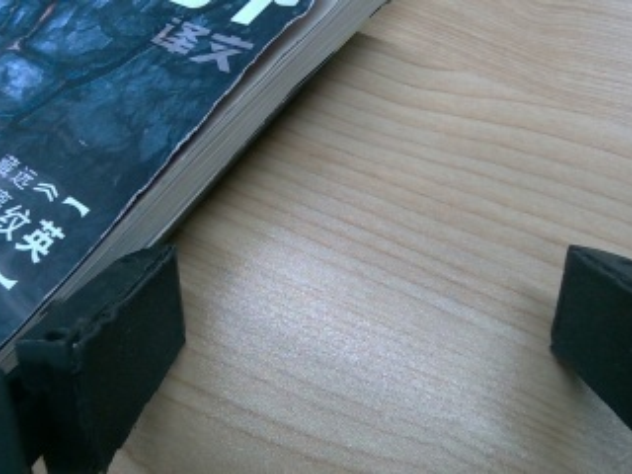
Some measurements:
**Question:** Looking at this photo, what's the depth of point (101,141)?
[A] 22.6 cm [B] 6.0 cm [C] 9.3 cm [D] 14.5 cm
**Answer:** C

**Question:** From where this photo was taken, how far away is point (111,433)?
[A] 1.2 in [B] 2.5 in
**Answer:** B

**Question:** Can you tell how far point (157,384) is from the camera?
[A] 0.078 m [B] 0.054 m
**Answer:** A

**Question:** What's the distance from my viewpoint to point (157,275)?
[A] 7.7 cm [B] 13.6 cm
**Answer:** A

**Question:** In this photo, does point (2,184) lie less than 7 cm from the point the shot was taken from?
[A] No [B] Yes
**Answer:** A

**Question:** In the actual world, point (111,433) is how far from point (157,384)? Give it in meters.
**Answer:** 0.015 m

